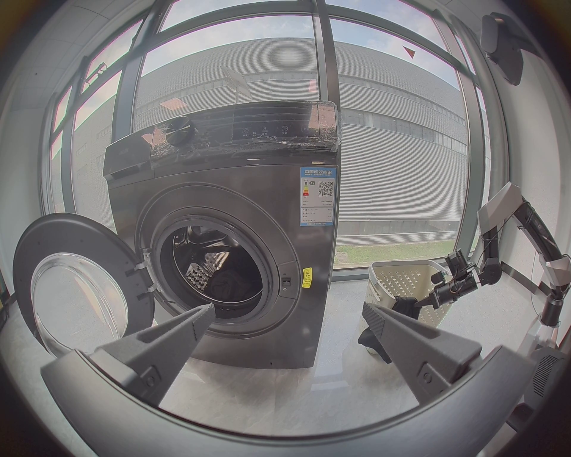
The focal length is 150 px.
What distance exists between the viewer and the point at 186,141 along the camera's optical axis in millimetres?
240

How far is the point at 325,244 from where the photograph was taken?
0.312 meters

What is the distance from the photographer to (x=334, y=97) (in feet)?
2.063

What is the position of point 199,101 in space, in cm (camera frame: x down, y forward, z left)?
(-78.1, 71.2, 52.9)

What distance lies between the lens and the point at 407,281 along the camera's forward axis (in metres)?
0.621

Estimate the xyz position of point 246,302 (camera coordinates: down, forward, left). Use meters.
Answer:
(0.234, 0.447, 0.117)

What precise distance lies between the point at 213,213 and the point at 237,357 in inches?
20.77

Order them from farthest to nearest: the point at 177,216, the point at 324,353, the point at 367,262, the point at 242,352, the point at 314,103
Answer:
the point at 367,262 > the point at 324,353 > the point at 242,352 > the point at 177,216 > the point at 314,103

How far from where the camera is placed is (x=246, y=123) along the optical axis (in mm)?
238

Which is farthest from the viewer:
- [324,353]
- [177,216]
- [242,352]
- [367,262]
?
[367,262]

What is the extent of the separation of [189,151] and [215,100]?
815 millimetres

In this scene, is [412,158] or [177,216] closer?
[177,216]

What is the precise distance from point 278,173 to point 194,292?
46.0 cm

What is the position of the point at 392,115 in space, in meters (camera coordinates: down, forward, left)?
(-0.694, 0.699, -0.665)

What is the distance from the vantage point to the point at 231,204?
0.956ft

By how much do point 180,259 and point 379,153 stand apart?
113.2 cm

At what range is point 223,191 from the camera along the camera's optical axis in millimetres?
280

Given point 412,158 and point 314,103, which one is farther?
point 412,158

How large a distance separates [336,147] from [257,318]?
449 millimetres

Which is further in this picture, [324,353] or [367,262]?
[367,262]

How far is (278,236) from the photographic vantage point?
12.23 inches

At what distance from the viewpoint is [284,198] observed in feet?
0.927

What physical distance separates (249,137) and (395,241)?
1.201 metres
